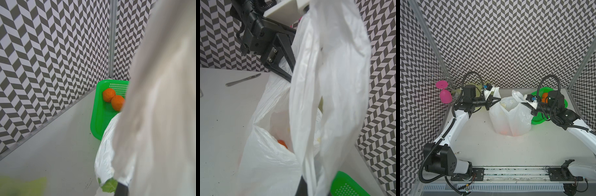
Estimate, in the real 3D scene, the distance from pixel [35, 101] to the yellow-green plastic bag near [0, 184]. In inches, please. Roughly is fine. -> 10 inches
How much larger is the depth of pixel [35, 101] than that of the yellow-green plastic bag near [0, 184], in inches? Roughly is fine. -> 5 inches
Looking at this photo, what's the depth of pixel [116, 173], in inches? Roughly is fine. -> 3 inches
